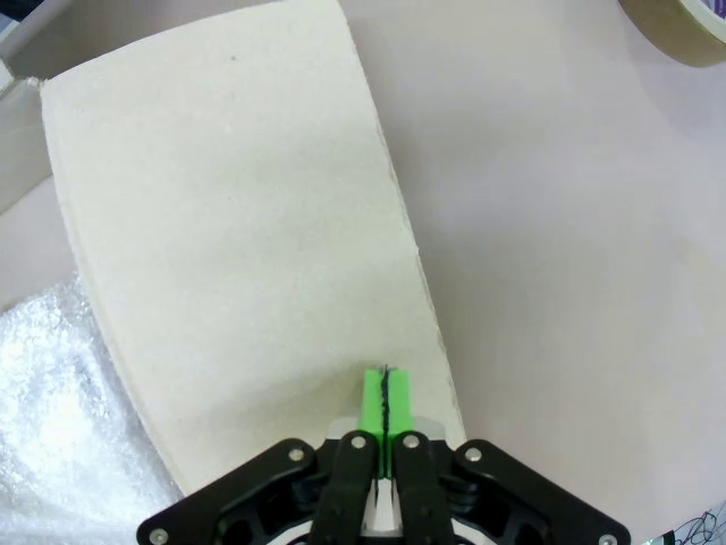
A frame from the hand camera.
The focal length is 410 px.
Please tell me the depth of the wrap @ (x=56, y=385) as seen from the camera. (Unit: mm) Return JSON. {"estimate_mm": 254}
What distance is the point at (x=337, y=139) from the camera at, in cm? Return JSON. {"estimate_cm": 13.7}
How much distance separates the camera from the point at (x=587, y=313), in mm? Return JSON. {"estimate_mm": 219}
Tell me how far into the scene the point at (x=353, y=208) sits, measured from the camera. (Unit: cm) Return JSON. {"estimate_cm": 13.8}
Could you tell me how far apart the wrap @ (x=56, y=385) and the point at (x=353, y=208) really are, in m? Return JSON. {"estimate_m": 0.294}
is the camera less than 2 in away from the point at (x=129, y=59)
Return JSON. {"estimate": false}
